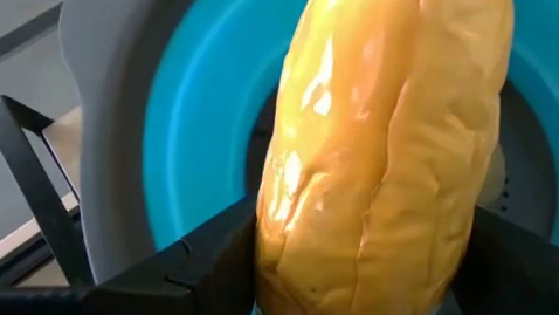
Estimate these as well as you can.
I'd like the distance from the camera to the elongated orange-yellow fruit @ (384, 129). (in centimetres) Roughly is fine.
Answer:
about 6 centimeters
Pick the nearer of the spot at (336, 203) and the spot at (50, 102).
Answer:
the spot at (336, 203)
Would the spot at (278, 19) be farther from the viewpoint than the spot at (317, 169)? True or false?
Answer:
true
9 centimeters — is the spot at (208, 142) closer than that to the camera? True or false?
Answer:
false
